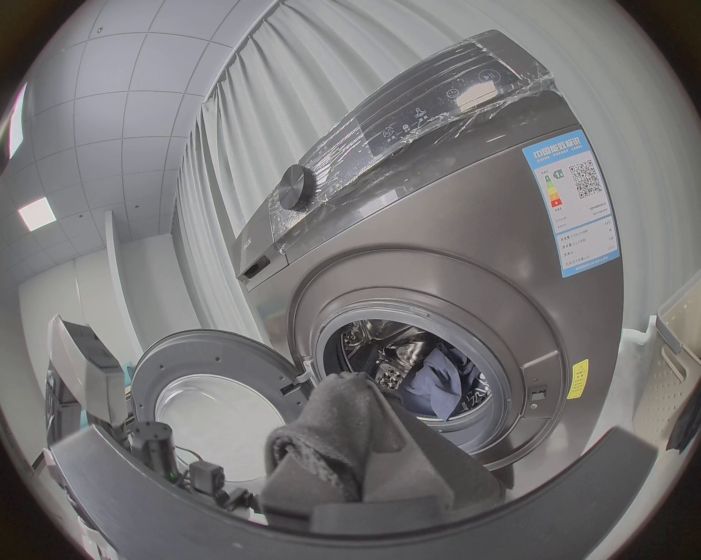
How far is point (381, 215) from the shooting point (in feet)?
0.60

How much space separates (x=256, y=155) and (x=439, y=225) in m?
1.30

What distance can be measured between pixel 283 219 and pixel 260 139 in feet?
3.74

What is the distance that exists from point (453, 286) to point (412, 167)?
120 mm

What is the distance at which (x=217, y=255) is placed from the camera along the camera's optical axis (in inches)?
56.91

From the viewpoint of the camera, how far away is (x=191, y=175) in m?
1.41

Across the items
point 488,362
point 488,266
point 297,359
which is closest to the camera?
point 488,266

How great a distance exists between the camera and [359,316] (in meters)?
0.25

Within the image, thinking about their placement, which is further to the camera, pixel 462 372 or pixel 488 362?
pixel 462 372

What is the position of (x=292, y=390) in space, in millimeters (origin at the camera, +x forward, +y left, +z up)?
(341, 120, -226)

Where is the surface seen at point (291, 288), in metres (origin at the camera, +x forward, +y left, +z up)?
(0.308, 0.100, -0.015)

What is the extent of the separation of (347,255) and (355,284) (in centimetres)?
3.9

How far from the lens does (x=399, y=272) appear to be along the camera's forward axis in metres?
0.20

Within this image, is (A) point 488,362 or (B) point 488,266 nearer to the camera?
(B) point 488,266

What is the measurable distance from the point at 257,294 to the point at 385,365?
18.96 inches

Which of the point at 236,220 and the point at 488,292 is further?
the point at 236,220

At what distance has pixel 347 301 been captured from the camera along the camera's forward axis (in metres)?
0.26

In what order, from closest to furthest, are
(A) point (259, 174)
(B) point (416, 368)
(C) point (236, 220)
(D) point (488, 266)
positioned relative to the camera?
1. (D) point (488, 266)
2. (B) point (416, 368)
3. (A) point (259, 174)
4. (C) point (236, 220)

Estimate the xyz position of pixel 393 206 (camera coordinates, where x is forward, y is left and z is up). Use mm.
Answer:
(174, -40, 71)

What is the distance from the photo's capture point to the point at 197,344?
0.29 meters

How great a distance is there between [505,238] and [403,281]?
11.0 centimetres

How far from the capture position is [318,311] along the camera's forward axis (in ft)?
1.00

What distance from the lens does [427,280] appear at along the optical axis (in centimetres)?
18.9
